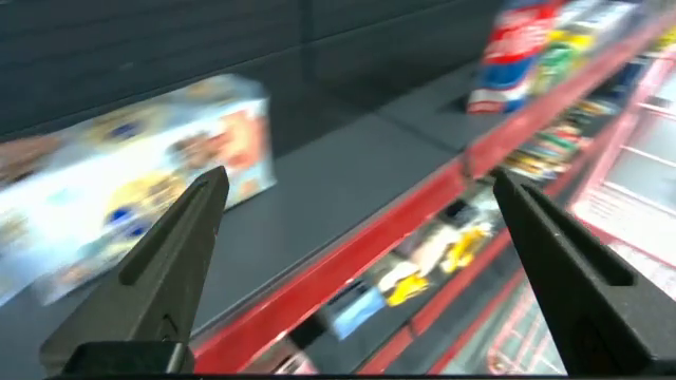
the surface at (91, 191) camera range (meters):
0.255
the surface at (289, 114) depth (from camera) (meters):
0.499
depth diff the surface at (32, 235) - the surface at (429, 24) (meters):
-0.520
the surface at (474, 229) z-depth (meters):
0.792
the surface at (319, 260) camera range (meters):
0.311
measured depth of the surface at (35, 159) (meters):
0.252
